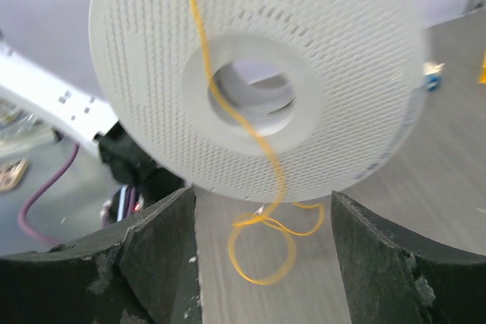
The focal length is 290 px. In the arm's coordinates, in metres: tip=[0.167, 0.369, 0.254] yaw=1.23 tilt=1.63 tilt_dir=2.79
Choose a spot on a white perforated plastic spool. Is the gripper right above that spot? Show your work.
White perforated plastic spool: pixel (343, 45)
Where the gripper would land: (305, 321)
Gap right in the picture: about 0.052 m
Gap up in the picture: about 0.057 m
Picture right, in the arm's axes = (cos(yaw), sin(yaw)) = (cos(1.23), sin(1.23)) = (0.334, 0.942)
Picture up, in the arm's axes = (-sin(yaw), cos(yaw)) = (-0.942, 0.334)
Move = gap right * picture right + gap up * picture up = 0.052 * (0.334, 0.942) + 0.057 * (-0.942, 0.334) = (-0.036, 0.068) m
New position = tip + move = (0.167, 0.369) + (-0.036, 0.068) = (0.131, 0.437) m
Distance to move = sqrt((-0.036)^2 + 0.068^2) = 0.077 m
Lined up (within 0.02 m)? 0.077 >= 0.02, so no
